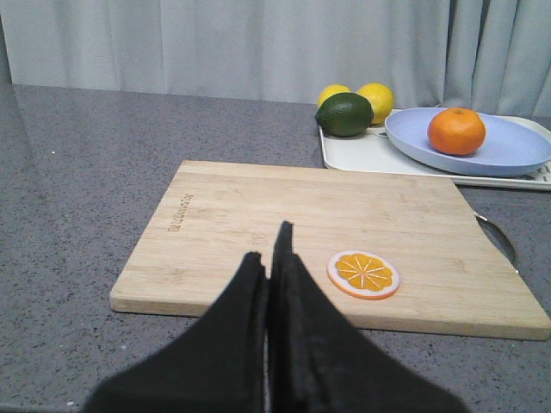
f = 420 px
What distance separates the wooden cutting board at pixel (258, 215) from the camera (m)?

About 0.422 m.

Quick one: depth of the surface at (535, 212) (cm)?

About 49.0 cm.

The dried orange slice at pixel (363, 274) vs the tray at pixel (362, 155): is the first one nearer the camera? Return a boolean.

True

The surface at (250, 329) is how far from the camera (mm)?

About 82 mm.

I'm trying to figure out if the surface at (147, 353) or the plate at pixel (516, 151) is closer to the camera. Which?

The surface at (147, 353).

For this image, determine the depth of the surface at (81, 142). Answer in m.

About 0.595 m.

